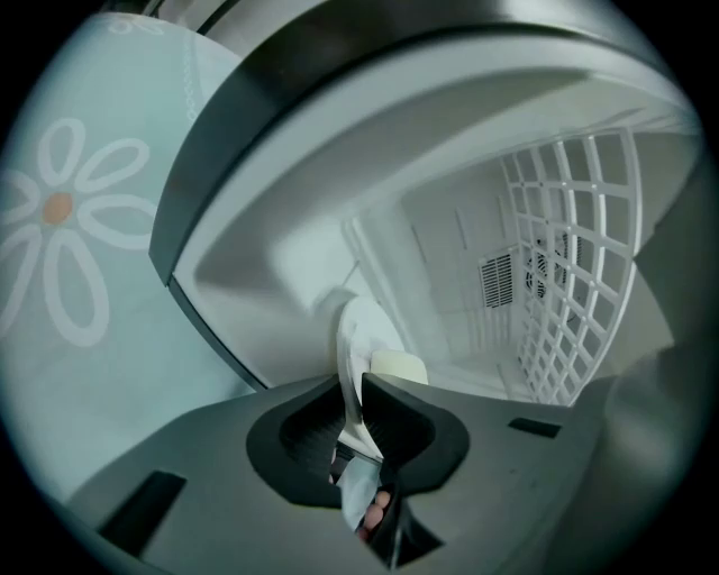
[INFO] depth at the spot at pixel (429,313): 10.4 inches
[INFO] the spot at pixel (429,313) → the spot at pixel (394,262) length: 4.2 inches
[INFO] measured distance the spot at pixel (469,235) to the spot at pixel (495,307): 5.3 inches
[INFO] distance from camera to the spot at pixel (363,227): 8.5 inches
[INFO] the spot at pixel (300,394)/the spot at pixel (469,235) farther from lens: The spot at pixel (469,235)
[INFO] the spot at pixel (300,394) → the spot at pixel (363,227) length: 7.8 inches
